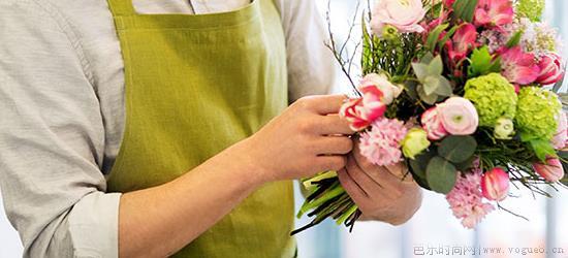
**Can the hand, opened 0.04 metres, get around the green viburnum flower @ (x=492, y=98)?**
no

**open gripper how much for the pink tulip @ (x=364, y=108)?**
0.04 metres

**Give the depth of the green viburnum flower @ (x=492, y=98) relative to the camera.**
1.56 metres

